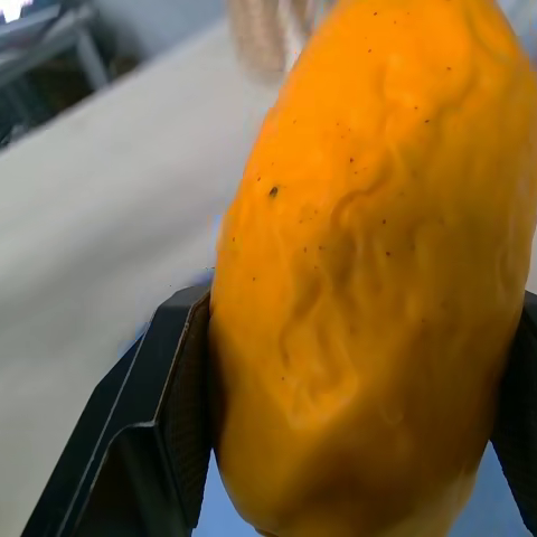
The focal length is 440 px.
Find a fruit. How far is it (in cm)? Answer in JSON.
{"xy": [374, 248], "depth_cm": 5.7}
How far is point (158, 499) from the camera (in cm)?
6.1
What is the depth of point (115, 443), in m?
0.056
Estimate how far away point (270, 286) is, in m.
0.061
